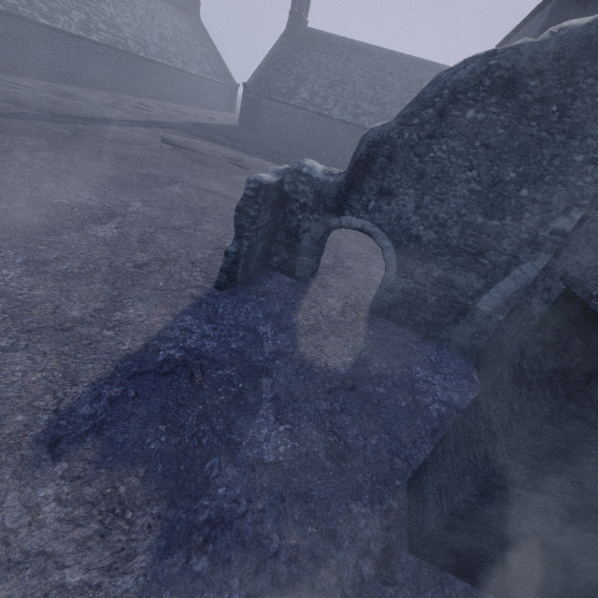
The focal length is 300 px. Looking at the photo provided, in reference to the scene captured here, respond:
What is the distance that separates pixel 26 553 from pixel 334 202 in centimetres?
483

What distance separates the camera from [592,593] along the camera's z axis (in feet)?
6.38

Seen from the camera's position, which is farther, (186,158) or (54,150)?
(186,158)

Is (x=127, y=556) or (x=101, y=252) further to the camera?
(x=101, y=252)

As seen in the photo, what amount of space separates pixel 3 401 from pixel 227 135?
2095 cm

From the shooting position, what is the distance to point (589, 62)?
321cm

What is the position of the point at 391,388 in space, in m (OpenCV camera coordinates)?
(1.21, 1.16, 3.89)

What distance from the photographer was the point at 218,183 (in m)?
9.73

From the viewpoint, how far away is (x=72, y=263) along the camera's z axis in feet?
14.1

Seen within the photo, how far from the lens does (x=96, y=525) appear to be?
202cm

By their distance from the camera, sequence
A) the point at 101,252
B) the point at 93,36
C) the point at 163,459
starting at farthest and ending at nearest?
the point at 93,36 → the point at 101,252 → the point at 163,459

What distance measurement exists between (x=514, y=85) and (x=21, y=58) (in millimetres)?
26225

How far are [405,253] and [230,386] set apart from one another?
3.29 m

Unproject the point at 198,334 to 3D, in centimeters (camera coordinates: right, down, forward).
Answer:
(-127, 44, 379)

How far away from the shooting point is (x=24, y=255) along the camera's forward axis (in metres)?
4.17

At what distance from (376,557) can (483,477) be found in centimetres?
114

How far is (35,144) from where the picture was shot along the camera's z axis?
820 centimetres

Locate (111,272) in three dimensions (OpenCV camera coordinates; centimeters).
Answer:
(-274, -39, 437)

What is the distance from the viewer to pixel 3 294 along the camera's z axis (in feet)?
11.4

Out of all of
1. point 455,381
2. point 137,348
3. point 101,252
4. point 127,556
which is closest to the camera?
point 127,556

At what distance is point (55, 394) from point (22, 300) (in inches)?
61.6

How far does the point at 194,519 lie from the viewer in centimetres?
219

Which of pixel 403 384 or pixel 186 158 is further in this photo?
pixel 186 158
